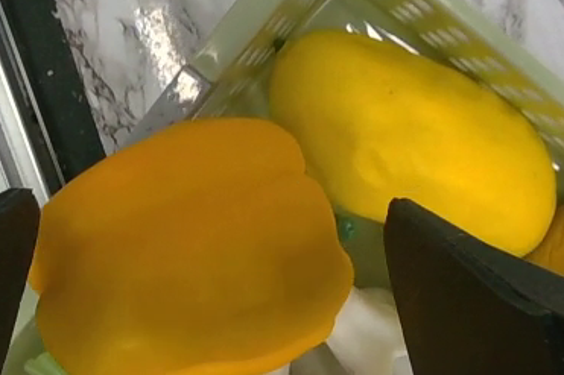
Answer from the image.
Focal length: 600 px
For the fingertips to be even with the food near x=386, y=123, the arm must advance 5.2 cm.
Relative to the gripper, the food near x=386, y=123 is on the right.
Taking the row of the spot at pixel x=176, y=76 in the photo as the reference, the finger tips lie below it.
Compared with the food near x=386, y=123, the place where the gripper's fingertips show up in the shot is lower.
